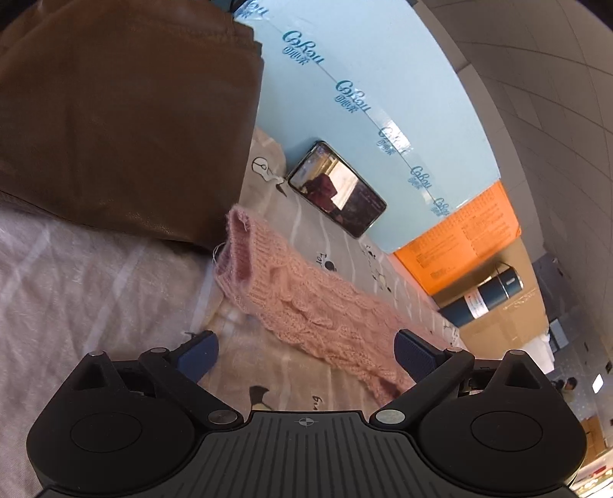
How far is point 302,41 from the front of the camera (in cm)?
23.7

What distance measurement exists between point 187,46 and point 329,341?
23.9cm

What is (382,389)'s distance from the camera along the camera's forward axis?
0.723ft

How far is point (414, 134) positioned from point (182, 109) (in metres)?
0.31

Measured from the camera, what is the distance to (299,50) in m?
0.24

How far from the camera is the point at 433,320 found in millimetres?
518

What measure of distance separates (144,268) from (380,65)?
317 mm

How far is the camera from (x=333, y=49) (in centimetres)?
24.8

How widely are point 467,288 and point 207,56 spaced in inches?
26.96

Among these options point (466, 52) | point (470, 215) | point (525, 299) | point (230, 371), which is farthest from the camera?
point (466, 52)

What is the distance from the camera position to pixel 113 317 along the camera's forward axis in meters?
0.10

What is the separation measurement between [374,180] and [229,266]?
0.30 m

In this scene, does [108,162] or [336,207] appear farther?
[336,207]

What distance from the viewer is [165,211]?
0.13m

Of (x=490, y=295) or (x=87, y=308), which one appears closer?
(x=87, y=308)

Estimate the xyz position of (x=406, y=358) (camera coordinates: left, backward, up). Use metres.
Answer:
(-0.046, -0.123, -0.044)

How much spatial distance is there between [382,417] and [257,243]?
4.99 inches

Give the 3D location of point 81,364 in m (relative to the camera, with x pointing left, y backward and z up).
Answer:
(0.078, -0.071, -0.034)

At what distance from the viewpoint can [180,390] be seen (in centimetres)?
7.0

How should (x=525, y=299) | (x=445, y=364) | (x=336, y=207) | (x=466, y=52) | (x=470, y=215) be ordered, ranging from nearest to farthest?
1. (x=445, y=364)
2. (x=336, y=207)
3. (x=470, y=215)
4. (x=525, y=299)
5. (x=466, y=52)

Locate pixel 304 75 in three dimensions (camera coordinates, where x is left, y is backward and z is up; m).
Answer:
(0.004, -0.267, 0.209)

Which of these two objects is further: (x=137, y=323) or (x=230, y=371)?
(x=230, y=371)

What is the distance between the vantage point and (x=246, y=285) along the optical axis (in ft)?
0.52
